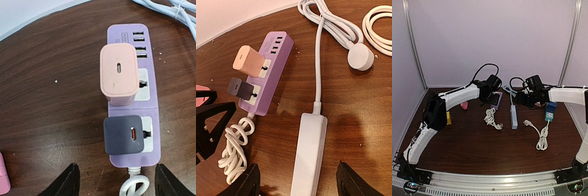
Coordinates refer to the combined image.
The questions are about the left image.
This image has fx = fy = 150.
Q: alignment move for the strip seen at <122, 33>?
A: 6mm right, then 85mm up
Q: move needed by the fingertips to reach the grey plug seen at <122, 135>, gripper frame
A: 4mm right, then 19mm up, then 17mm forward
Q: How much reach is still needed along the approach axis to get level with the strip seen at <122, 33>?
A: 112mm
